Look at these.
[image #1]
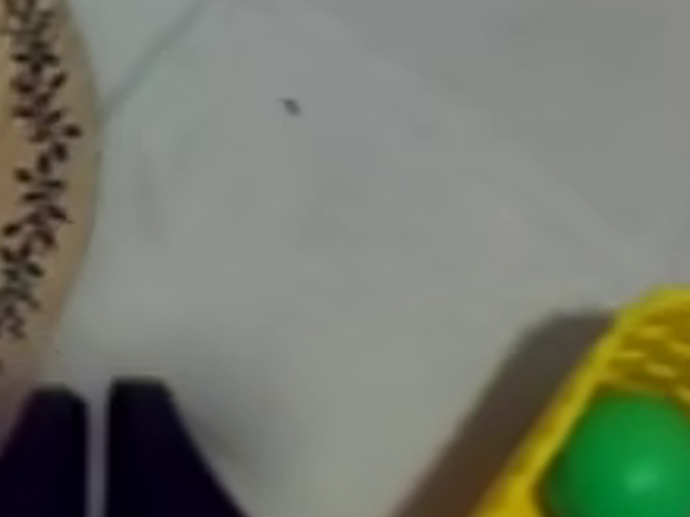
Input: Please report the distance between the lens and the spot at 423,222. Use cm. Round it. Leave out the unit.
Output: 52
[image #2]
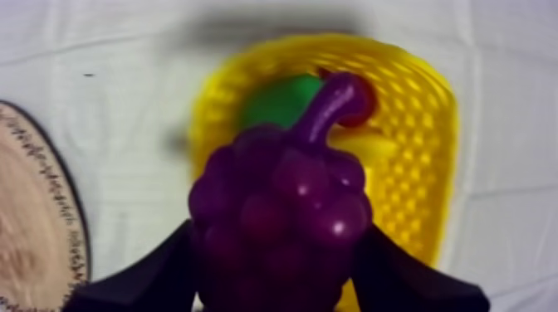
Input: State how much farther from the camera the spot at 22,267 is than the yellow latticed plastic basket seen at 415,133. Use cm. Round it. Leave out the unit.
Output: 4
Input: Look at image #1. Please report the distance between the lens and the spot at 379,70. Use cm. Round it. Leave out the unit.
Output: 53
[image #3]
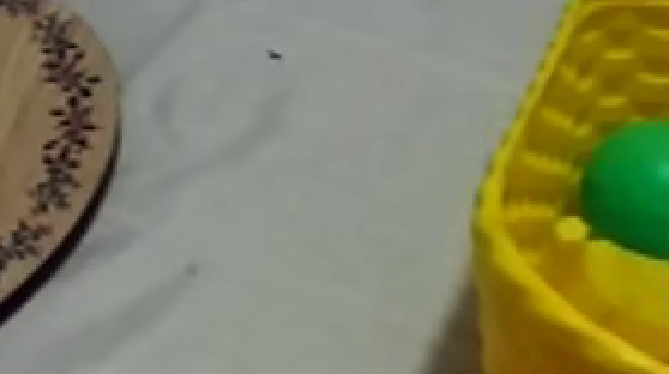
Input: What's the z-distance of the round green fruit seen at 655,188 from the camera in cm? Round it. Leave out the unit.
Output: 35
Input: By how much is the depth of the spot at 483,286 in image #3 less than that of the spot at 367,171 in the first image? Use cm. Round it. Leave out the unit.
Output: 26
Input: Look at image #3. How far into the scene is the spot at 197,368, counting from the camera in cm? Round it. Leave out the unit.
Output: 33
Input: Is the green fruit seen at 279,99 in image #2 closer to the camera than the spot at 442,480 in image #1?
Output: Yes
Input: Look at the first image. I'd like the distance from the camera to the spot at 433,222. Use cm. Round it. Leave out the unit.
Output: 52
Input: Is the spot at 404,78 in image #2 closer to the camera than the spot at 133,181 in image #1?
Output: Yes
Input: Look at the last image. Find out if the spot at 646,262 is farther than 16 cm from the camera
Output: Yes
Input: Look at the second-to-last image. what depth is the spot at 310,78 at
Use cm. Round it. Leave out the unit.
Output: 26
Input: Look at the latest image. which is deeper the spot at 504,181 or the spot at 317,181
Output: spot at 317,181
